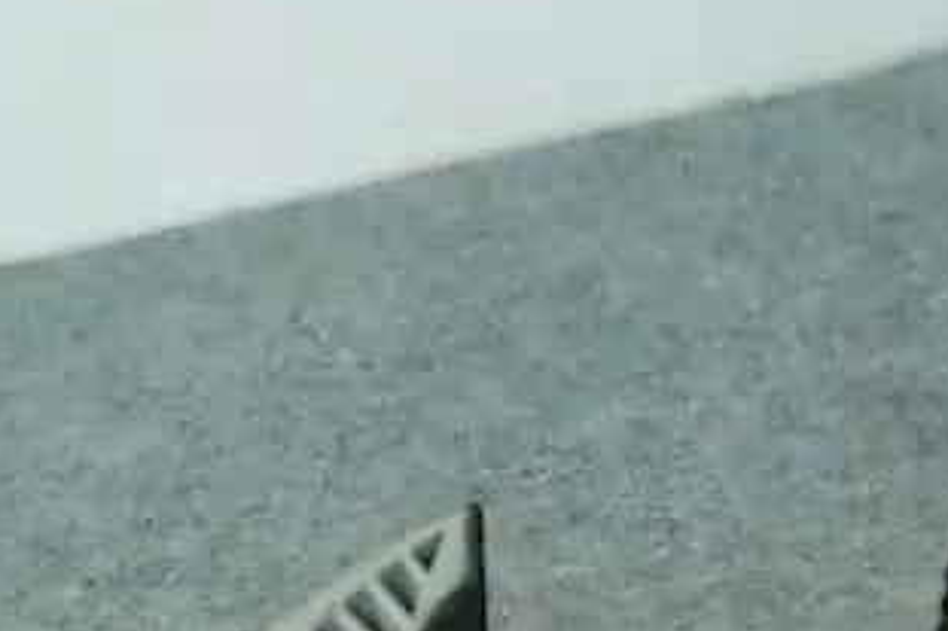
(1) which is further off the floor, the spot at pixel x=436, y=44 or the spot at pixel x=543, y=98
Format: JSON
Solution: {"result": "spot at pixel x=436, y=44"}
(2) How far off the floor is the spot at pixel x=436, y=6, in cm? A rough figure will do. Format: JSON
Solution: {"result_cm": 6}
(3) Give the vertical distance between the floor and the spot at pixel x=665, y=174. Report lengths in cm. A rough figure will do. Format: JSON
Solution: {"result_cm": 0}
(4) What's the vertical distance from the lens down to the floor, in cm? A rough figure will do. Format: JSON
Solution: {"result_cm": 31}
